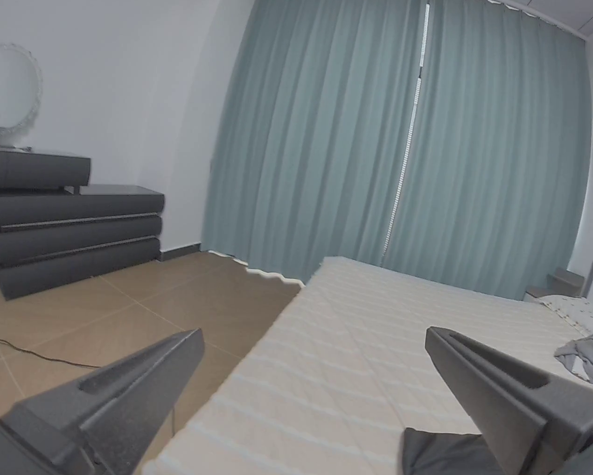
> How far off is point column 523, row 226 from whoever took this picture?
140.0 cm
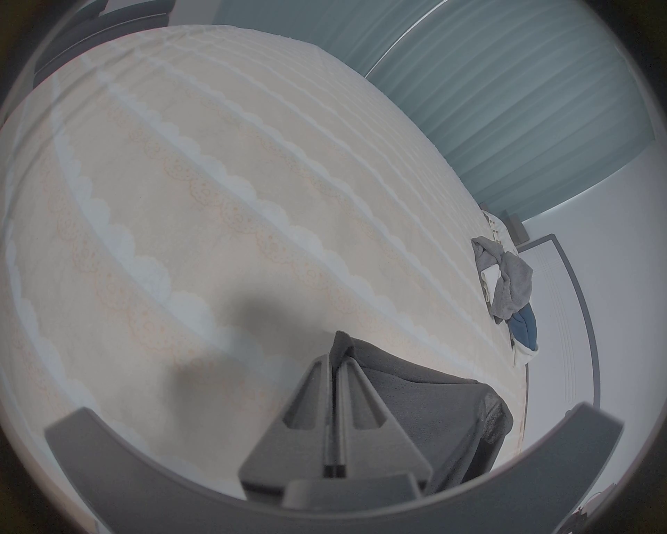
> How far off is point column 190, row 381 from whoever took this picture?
6.1 cm
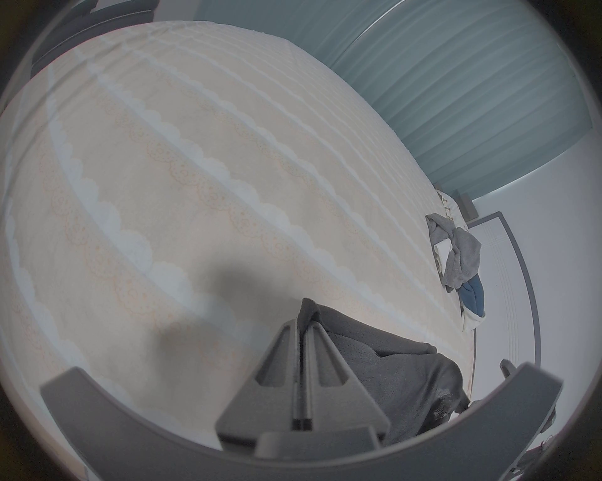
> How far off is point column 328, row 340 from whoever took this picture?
6.7 cm
